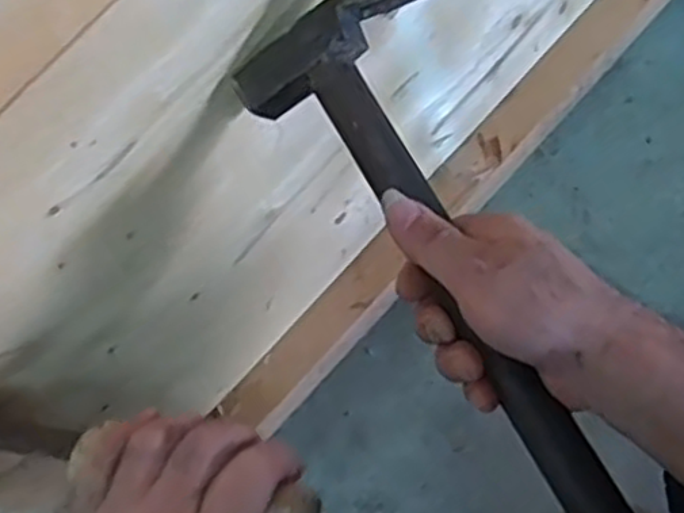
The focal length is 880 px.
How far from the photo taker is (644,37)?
0.78 m

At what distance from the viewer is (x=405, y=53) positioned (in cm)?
59.0

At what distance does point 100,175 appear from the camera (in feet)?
1.48

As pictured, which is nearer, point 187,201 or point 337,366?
point 187,201

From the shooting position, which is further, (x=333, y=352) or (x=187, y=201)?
(x=333, y=352)

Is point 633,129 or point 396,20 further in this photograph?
point 633,129

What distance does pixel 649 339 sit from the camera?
35.7 cm

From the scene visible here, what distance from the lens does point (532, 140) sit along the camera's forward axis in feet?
2.44

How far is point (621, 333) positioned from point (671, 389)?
3.0cm

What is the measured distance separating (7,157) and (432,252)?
7.69 inches

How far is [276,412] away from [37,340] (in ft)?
0.96

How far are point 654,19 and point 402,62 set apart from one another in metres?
0.32

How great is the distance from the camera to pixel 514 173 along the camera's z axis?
76.6 cm

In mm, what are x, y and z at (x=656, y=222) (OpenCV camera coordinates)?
(284, -30, 765)

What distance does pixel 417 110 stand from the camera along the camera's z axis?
654 mm

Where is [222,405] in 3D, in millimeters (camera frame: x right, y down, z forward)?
(-94, 120, 726)

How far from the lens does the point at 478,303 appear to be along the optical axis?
0.38 metres

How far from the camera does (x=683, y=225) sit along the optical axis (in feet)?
2.50

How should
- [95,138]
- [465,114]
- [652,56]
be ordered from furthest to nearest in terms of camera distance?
[652,56], [465,114], [95,138]

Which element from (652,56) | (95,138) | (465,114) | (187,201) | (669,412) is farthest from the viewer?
(652,56)

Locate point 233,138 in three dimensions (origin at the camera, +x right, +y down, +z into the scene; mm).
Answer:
(-62, -69, 517)

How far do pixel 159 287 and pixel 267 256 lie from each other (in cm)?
9.9
